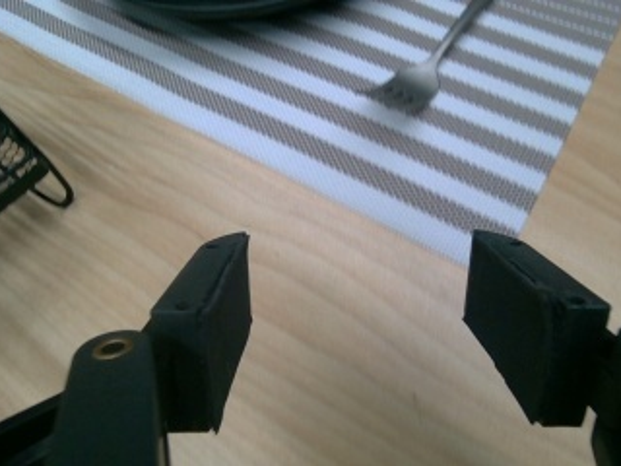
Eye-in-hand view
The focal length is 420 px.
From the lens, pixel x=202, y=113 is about 21.2 centimetres away.
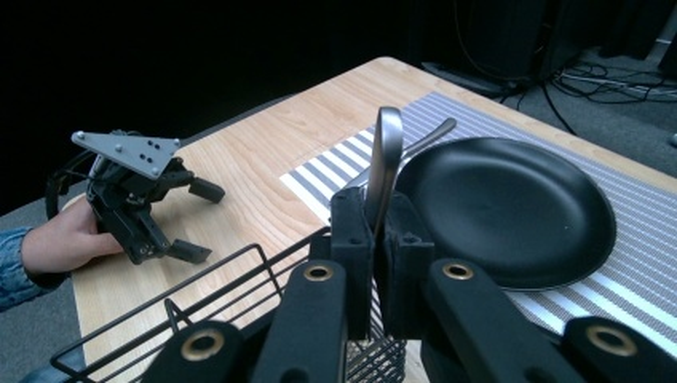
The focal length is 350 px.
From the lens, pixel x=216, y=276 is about 36.3 centimetres away.
